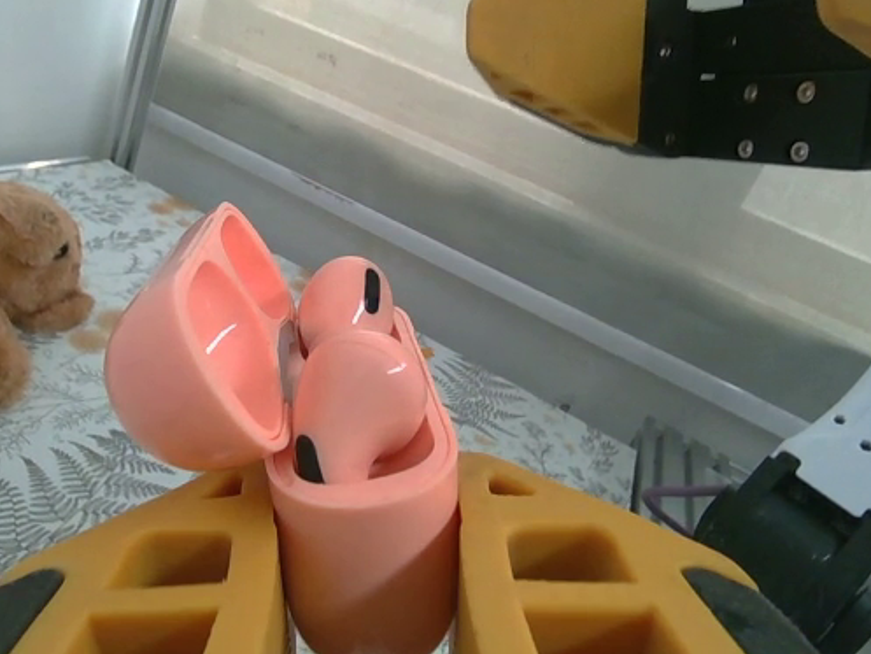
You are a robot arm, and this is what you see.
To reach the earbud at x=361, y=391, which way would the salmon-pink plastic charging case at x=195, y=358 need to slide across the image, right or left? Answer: right
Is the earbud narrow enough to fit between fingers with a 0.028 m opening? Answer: Yes.
